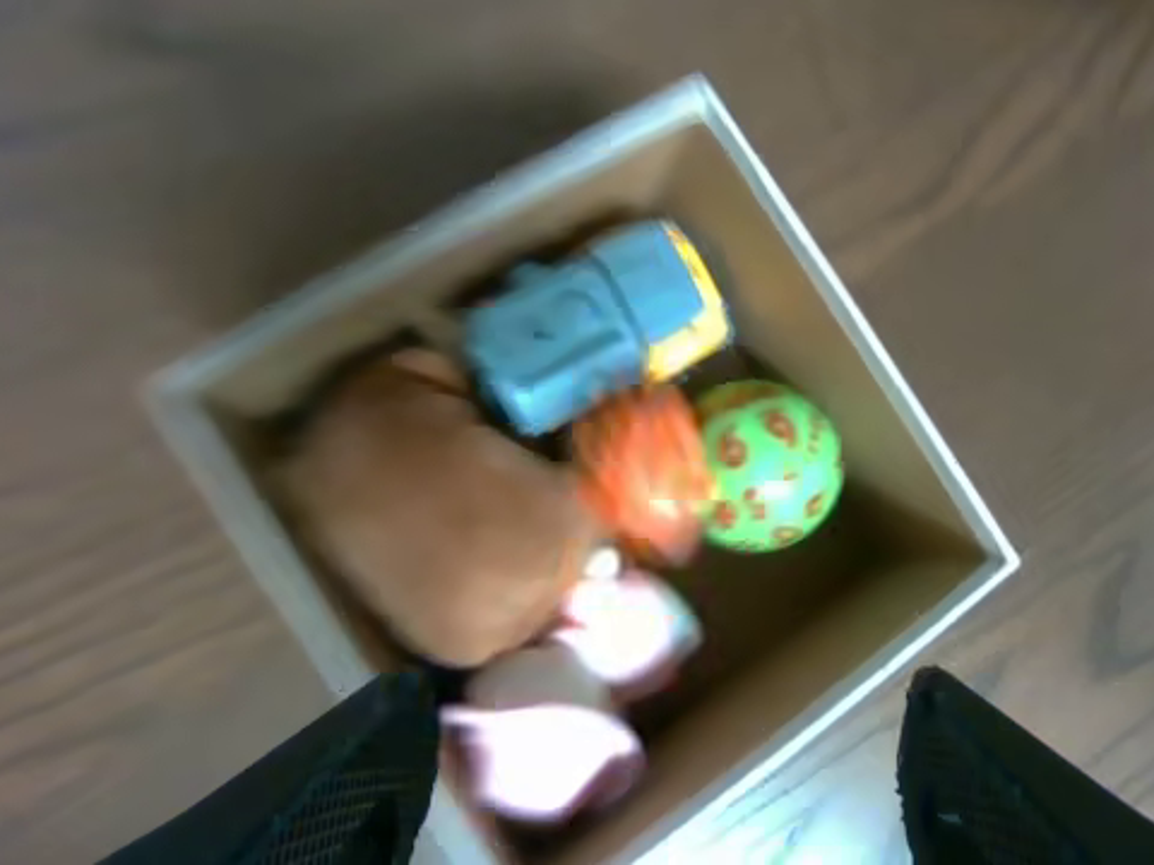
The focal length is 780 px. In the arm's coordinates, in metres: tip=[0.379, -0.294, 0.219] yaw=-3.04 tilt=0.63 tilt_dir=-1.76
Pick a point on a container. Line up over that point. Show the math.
Container: pixel (683, 159)
Going straight down, the gripper lands at: (544, 604)
Offset right in the picture ≈ 0.043 m
Offset up in the picture ≈ 0.151 m
Picture right, in the arm's axes = (cos(yaw), sin(yaw)) = (cos(-3.04), sin(-3.04)) = (-0.995, -0.101)
Picture up, in the arm's axes = (-sin(yaw), cos(yaw)) = (0.101, -0.995)
Move = offset right × picture right + offset up × picture up = 0.043 × (-0.995, -0.101) + 0.151 × (0.101, -0.995) = (-0.028, -0.155) m
Target = tip + move = (0.379, -0.294) + (-0.028, -0.155) = (0.351, -0.449) m
Length of the move = √((-0.028)² + (-0.155)²) = 0.158 m
Lined up before the move (within 0.02 m)? 0.158 ≥ 0.02, so no
